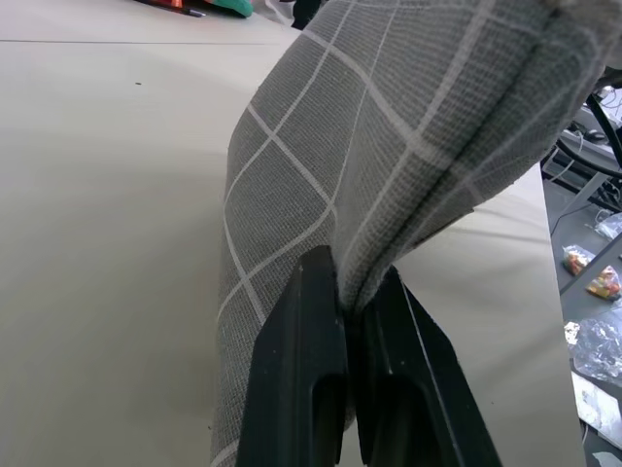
Operator: Estimate depth: the spot at pixel (x=364, y=252). I need it in centimeters. Return JSON.
Robot: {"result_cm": 6.5}
Operator: In the actual world, the spot at pixel (x=336, y=115) is how far from the spot at pixel (x=306, y=79)? I need it in centimeters. Return JSON.
Robot: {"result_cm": 2.6}
Operator: Camera-to-spot at pixel (x=371, y=138) range? I need it in centimeters. Return JSON.
Robot: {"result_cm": 7.1}
Operator: Find the depth of the spot at pixel (x=492, y=185). I need it in centimeters. Return JSON.
Robot: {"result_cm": 6.6}
Operator: Estimate the distance from the camera to the spot at pixel (x=429, y=98). I need it in centimeters. Return JSON.
Robot: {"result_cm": 6.1}
Operator: Which one is deeper in the image, the spot at pixel (x=336, y=115) or the spot at pixel (x=512, y=252)? Return JSON.
Robot: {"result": "spot at pixel (x=512, y=252)"}
